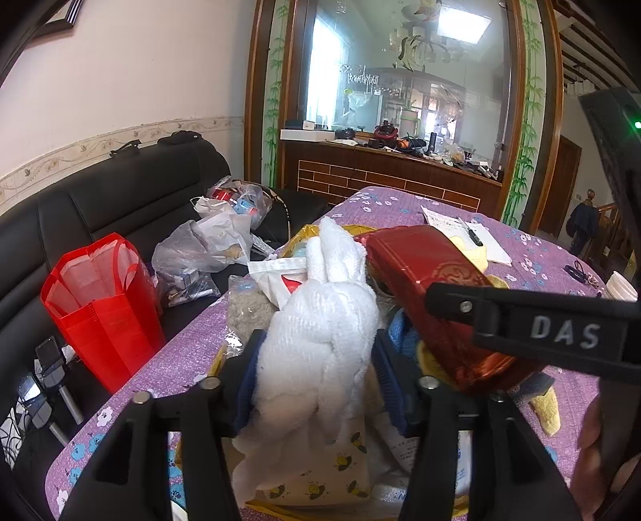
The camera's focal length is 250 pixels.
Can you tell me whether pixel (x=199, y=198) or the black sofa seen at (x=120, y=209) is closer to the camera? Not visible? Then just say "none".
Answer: the black sofa seen at (x=120, y=209)
